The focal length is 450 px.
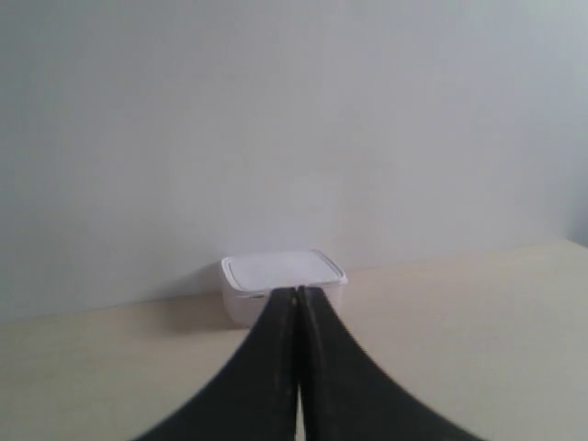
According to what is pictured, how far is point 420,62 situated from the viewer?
0.762m

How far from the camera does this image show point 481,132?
33.82 inches

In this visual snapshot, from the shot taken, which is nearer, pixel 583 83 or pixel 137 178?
pixel 137 178

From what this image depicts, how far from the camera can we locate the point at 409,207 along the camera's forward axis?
0.859 metres

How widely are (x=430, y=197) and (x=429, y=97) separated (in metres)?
0.193

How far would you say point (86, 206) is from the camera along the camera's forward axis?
25.43 inches

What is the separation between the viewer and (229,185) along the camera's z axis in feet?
2.337

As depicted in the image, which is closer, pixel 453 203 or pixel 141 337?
pixel 141 337

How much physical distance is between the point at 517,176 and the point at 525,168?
0.022 m

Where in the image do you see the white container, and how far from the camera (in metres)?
(282, 272), 0.709 metres

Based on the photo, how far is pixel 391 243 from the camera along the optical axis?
34.41 inches

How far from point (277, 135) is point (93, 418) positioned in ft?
1.465

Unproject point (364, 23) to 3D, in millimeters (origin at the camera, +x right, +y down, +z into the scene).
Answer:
(111, -273, 702)

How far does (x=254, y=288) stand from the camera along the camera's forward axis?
0.655 metres

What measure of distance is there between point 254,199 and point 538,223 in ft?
2.172

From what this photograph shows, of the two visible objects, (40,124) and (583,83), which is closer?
(40,124)

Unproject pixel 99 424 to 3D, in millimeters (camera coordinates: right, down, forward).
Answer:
(-204, 238, 483)

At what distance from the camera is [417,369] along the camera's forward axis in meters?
0.590
